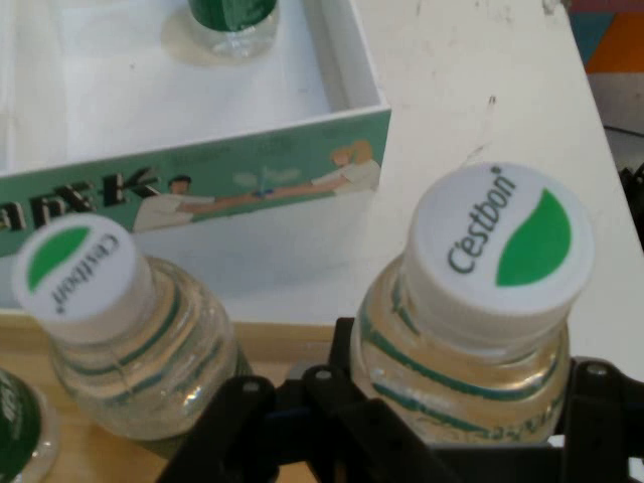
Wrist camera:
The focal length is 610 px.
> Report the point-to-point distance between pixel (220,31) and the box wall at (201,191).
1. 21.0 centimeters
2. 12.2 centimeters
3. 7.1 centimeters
2. 12.2 centimeters
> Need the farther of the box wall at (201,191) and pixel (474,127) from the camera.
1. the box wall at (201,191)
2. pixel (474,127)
2. pixel (474,127)
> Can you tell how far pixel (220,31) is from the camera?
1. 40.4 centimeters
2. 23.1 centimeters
1. 40.4 centimeters
